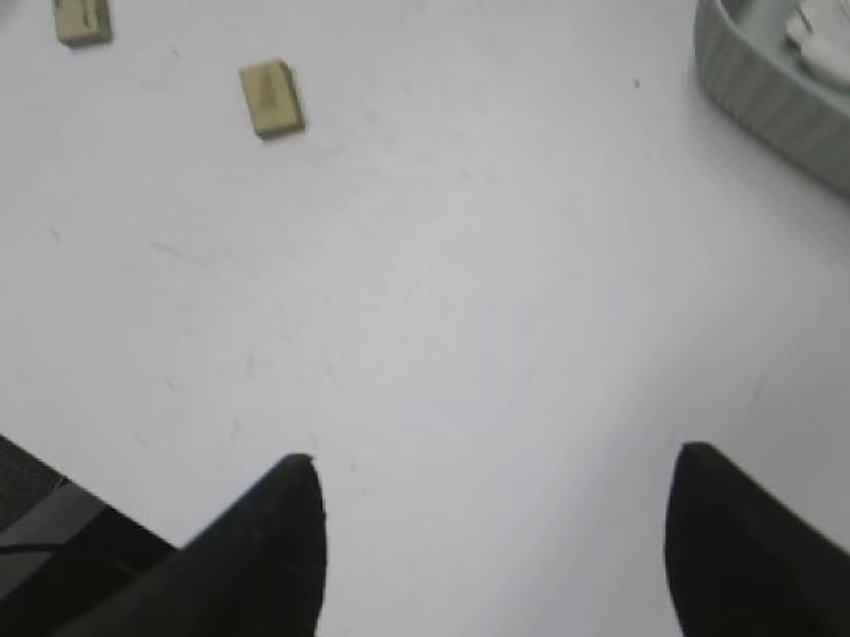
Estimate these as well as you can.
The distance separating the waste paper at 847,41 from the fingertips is 0.307 metres.
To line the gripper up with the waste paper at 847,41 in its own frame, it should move 0.158 metres to the right and 0.055 metres up.
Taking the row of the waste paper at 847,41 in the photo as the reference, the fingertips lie below it.
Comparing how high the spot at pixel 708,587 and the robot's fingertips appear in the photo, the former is lower.
